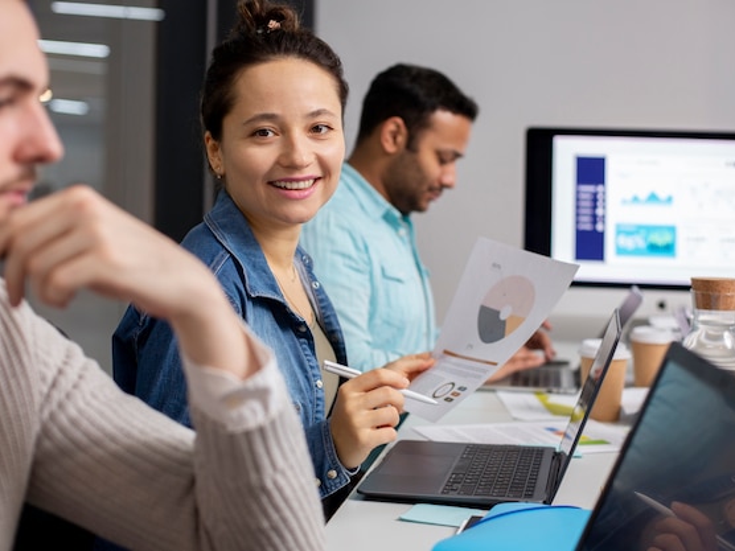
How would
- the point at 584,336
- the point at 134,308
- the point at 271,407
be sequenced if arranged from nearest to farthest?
1. the point at 271,407
2. the point at 134,308
3. the point at 584,336

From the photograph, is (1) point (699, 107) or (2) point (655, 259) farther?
(1) point (699, 107)

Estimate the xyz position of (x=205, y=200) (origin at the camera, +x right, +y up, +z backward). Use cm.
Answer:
(-44, 21, -259)

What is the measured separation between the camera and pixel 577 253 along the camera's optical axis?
2.59 meters

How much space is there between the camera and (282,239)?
1.54m

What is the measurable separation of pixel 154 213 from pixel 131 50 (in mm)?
421

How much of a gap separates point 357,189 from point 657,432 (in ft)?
5.81

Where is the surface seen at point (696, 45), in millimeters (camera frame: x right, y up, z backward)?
(1141, 799, -3276)

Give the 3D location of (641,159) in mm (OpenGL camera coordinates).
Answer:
(737, 313, -2536)

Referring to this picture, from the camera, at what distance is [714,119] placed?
3306mm

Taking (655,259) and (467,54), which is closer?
(655,259)

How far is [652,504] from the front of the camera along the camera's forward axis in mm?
747

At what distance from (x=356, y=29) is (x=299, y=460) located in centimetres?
273

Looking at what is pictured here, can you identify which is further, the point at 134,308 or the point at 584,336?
the point at 584,336

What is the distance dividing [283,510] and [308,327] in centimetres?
62

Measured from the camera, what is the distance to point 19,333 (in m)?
0.87

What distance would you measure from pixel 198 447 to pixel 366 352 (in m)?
1.27

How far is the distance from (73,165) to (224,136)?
77cm

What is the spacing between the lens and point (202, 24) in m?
2.58

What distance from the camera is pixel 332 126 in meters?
1.51

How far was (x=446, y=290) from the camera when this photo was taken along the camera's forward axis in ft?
11.1

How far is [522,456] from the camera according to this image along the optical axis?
4.57ft

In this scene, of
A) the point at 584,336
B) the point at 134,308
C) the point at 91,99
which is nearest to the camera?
the point at 134,308
